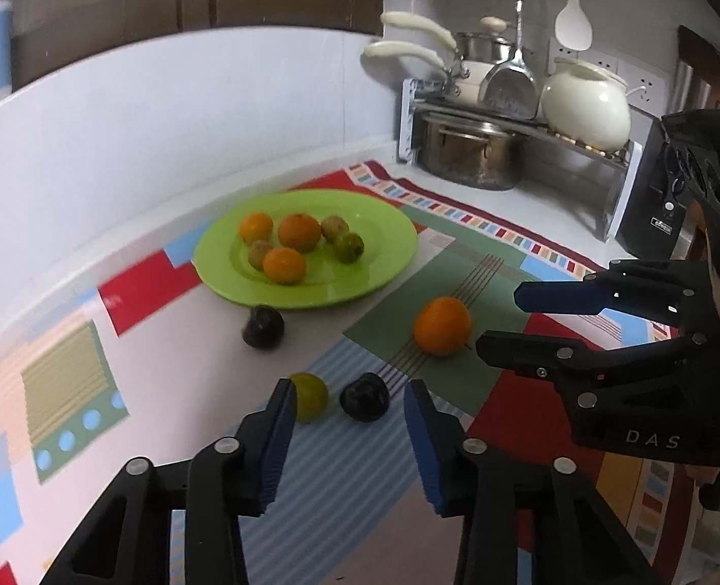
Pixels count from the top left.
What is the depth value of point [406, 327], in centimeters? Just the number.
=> 22.8
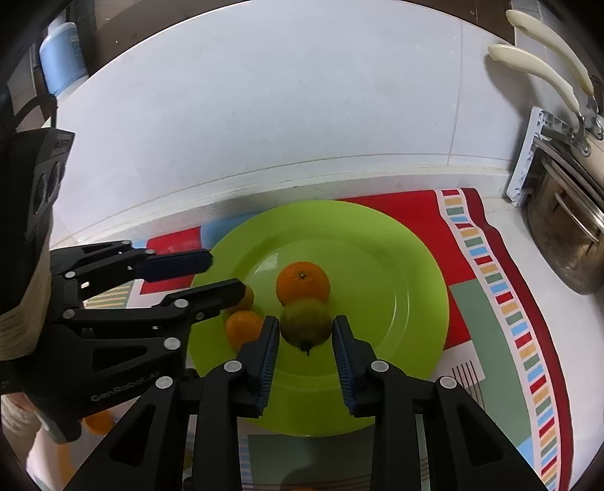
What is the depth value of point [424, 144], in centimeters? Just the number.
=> 21.8
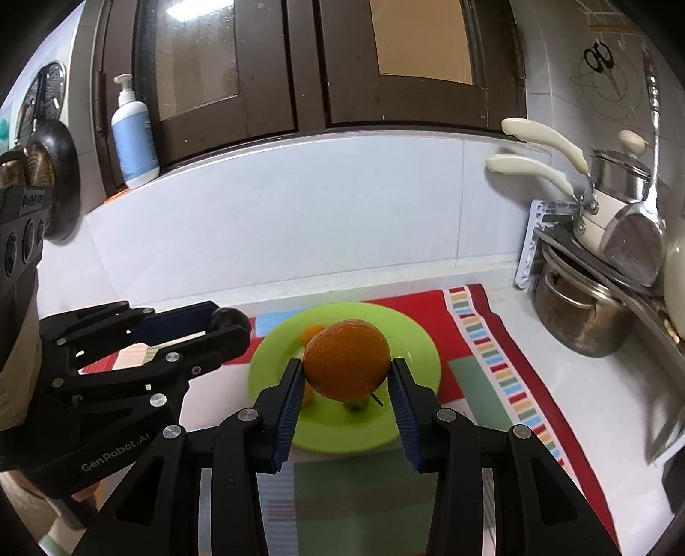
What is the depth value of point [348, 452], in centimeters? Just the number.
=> 20.0
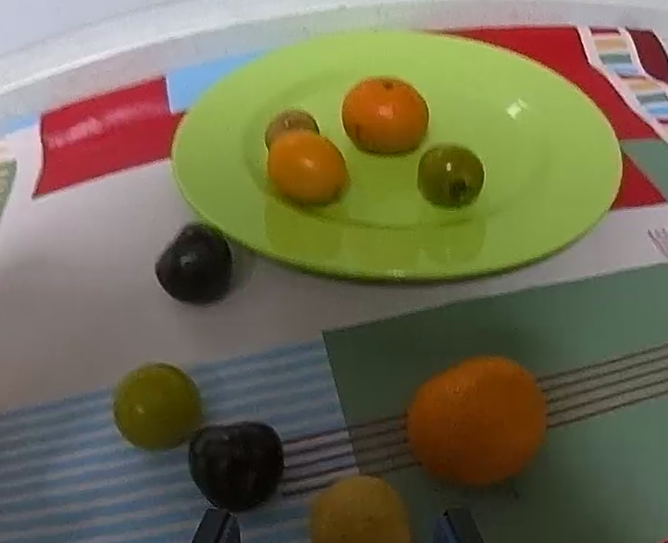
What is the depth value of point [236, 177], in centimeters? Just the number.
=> 25.5
